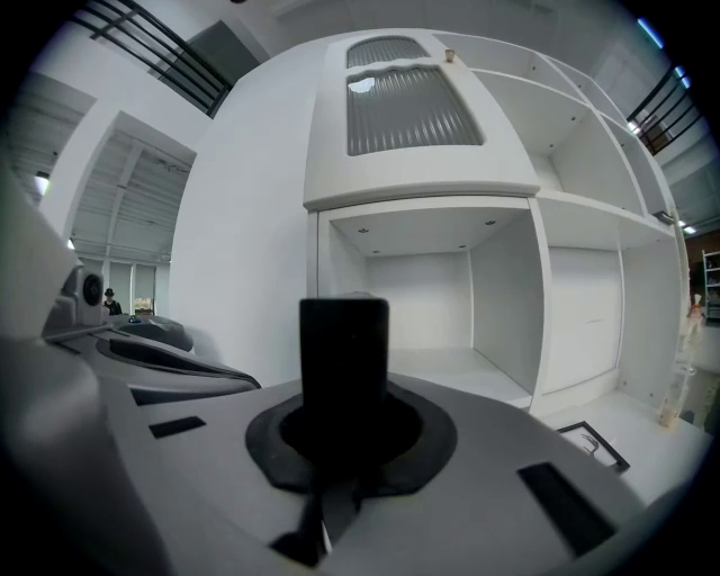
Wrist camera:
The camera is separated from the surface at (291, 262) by fifty-one centimetres.
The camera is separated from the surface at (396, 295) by forty-two centimetres.
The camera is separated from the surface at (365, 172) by eighteen centimetres.
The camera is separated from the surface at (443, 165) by sixteen centimetres.
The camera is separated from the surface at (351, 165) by eighteen centimetres.
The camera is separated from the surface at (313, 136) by twenty centimetres.
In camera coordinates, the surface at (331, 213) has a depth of twenty-one centimetres.
